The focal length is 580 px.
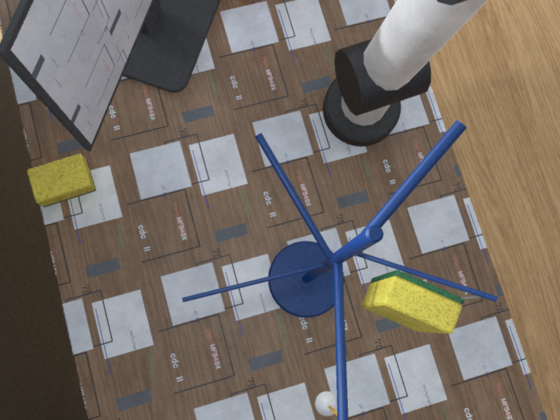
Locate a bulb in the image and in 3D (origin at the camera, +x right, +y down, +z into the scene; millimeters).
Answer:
(325, 403), at (48, 203, 614)

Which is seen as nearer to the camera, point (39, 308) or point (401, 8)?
point (401, 8)

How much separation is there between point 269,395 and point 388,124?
0.483 meters

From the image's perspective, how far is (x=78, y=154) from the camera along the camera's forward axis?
0.937 m

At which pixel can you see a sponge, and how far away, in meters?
(413, 303), 0.574 meters

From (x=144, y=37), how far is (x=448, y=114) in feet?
4.355

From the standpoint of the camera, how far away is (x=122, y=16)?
83.2 centimetres

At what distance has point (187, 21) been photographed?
40.23 inches

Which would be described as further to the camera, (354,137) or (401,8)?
(354,137)

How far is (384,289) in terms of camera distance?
59.4 cm

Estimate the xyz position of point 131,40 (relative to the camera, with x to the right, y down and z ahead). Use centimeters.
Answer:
(-22.9, -26.2, 90.2)

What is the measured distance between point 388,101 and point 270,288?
1.130 ft

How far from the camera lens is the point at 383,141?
1.014 meters

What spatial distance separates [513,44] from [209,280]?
167.0cm

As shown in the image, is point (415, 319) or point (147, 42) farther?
point (147, 42)

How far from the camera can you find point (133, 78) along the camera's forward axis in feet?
3.274

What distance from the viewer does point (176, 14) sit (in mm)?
1023

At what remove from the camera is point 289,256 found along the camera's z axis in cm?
95.2

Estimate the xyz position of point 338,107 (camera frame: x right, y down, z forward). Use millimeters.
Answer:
(98, -172, 983)
